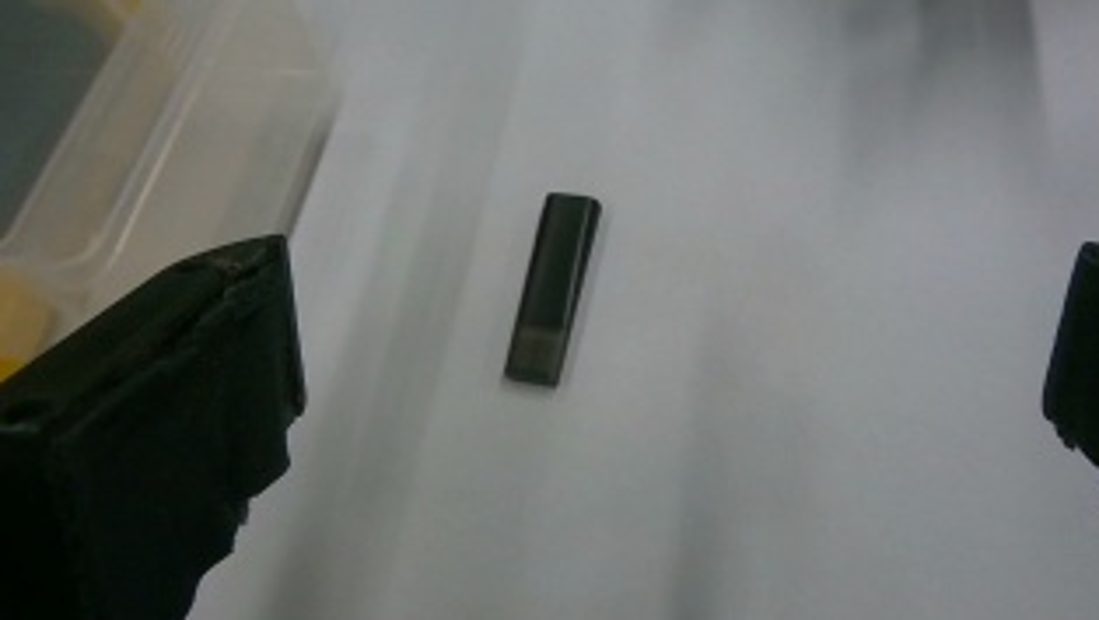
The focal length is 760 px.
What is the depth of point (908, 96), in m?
0.260
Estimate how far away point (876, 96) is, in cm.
26.1
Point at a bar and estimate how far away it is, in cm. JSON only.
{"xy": [554, 292], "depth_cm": 23.0}
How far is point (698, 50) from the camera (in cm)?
27.9
